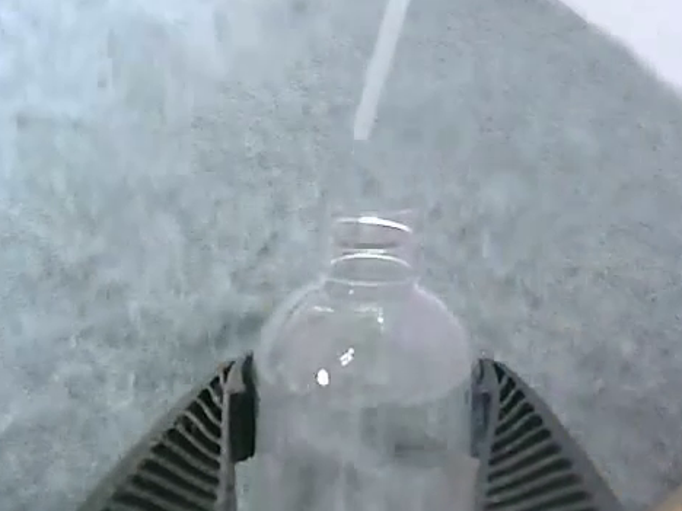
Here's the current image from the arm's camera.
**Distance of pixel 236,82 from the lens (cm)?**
33.9cm

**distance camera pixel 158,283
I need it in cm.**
26.5cm

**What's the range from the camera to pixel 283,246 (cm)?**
28.6cm

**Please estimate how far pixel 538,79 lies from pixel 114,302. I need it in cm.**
28.4cm

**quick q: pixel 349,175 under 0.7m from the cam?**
yes

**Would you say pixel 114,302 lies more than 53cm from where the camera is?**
no

